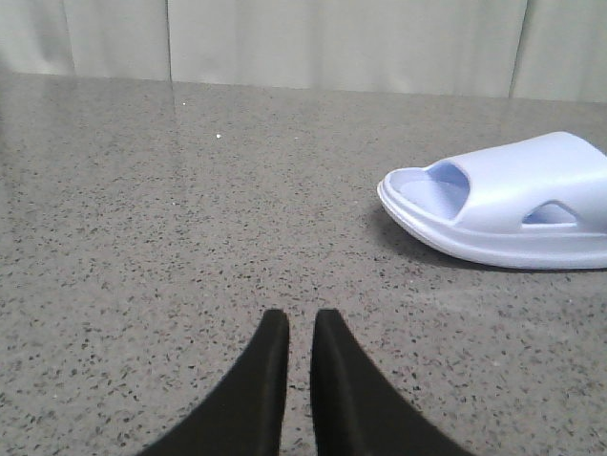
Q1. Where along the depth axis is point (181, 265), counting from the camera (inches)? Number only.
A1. 10.2

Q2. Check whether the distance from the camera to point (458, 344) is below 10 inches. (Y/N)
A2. Y

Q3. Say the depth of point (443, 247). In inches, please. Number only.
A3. 10.3

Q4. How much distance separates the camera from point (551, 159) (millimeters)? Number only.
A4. 278

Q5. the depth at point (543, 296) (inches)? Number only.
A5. 9.9

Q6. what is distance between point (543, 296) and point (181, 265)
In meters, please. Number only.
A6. 0.194

